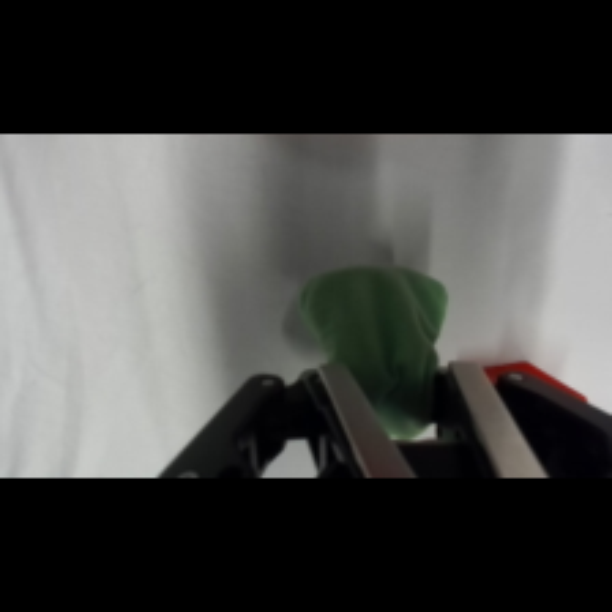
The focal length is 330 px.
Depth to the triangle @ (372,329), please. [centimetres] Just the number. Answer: 13.0
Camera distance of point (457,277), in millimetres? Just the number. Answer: 227
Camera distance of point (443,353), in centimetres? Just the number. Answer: 24.3
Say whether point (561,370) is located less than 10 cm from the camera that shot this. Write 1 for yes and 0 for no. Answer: 0
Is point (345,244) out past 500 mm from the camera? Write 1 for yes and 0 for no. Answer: 0
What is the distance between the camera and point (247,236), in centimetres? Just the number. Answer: 21.0
